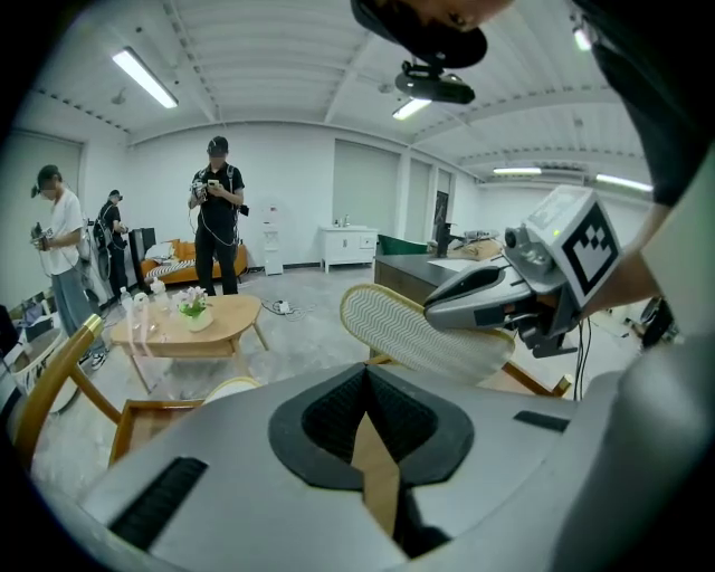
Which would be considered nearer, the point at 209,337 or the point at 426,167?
the point at 209,337

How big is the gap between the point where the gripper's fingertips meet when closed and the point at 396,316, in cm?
7.5

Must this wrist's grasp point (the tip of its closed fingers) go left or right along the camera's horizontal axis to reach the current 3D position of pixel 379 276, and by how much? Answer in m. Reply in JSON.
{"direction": "right", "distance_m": 0.066}

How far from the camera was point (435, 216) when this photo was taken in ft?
13.529

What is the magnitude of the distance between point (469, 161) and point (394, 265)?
4.648 meters

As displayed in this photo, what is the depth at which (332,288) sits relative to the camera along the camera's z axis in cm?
225.4

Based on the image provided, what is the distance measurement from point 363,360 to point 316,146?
10.897ft

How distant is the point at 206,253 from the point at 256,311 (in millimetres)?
989

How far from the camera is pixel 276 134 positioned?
209.3 cm

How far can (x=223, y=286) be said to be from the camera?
1377 mm

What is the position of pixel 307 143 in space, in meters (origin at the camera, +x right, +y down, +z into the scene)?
(-0.940, -2.428, 2.355)

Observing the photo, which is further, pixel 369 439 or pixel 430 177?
pixel 430 177

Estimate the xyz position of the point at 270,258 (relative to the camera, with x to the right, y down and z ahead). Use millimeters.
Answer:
(-1491, -409, 2553)

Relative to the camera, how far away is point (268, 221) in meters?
2.410

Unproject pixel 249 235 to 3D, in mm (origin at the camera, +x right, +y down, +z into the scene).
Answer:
(-1923, -831, 2525)

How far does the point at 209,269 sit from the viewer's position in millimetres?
1239

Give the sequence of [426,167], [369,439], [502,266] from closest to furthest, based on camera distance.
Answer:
[502,266], [369,439], [426,167]

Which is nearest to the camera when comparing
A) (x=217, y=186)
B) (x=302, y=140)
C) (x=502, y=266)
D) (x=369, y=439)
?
(x=502, y=266)

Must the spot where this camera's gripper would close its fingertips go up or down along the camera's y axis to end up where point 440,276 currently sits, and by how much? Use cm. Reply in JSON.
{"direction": "up", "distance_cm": 7.6}

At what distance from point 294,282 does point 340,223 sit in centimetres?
140.7

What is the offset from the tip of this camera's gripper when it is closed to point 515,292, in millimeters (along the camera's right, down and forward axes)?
(124, -46, 6)

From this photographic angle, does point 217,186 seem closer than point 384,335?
No

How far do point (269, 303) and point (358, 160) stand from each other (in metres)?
3.022

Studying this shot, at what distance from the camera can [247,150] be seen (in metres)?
2.008

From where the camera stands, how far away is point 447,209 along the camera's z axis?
4223 millimetres

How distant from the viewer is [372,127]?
2.475 meters

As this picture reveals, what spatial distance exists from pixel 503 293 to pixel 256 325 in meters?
1.207
